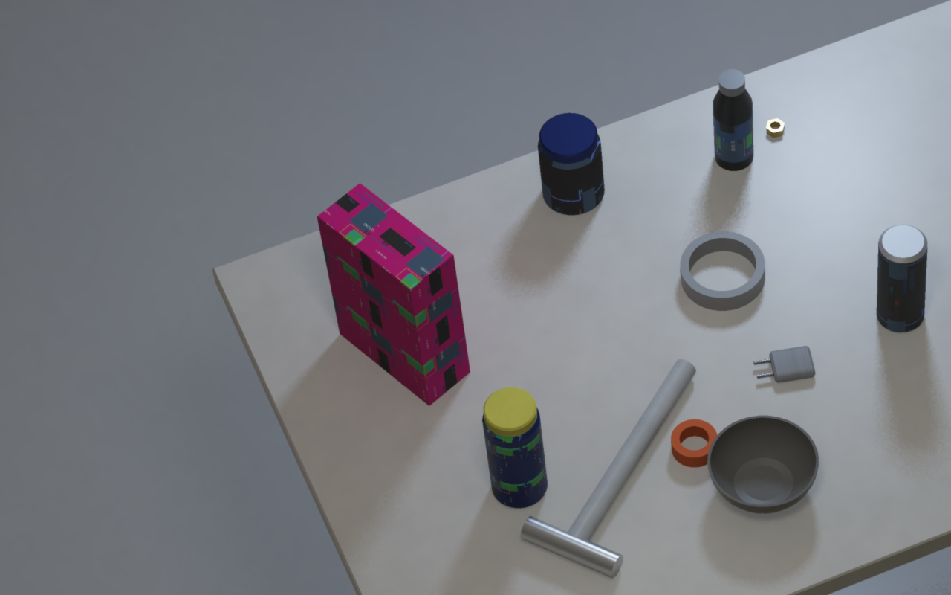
**Question:** How wide does the jar at (570, 163) measure?
**Answer:** 0.07 m

**Question:** is the bowl thinner than 0.05 m across
**Answer:** no

**Question:** Next: overall length of the jar at (570, 163).
**Answer:** 0.12 m

**Question:** what is distance of the box to the camera
**Answer:** 3.38 m

